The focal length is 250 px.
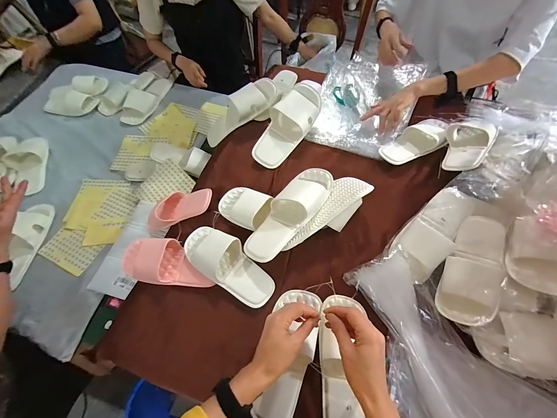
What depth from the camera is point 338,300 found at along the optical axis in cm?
51.8

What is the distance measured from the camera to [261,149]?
72.2 centimetres

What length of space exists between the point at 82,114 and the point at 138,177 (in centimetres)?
41.8

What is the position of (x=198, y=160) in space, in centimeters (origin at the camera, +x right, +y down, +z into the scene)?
(-25.5, -15.3, 80.8)

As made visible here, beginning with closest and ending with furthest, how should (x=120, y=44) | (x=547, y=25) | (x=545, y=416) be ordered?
(x=545, y=416) < (x=547, y=25) < (x=120, y=44)

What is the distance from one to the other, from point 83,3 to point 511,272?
182.1cm

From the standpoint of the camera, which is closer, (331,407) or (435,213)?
(331,407)

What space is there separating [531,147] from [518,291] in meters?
0.339

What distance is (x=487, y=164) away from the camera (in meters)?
0.591

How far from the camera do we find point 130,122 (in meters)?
0.967

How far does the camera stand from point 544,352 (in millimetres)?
434

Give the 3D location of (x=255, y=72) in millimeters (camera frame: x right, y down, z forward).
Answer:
(-131, -773, 1437)

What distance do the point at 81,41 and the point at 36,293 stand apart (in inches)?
47.76

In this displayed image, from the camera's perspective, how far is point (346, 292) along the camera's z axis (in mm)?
550

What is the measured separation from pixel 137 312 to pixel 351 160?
0.656m

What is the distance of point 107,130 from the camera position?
96.9 centimetres

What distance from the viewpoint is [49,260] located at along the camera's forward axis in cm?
71.1

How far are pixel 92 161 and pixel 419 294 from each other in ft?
3.661

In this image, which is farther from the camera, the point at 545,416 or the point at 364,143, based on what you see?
the point at 364,143

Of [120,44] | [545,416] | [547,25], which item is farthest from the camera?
[120,44]

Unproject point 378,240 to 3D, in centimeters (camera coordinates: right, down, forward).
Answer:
(23.7, 7.5, 60.4)

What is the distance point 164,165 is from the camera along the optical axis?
2.612 feet

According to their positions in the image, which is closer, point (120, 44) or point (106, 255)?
point (106, 255)
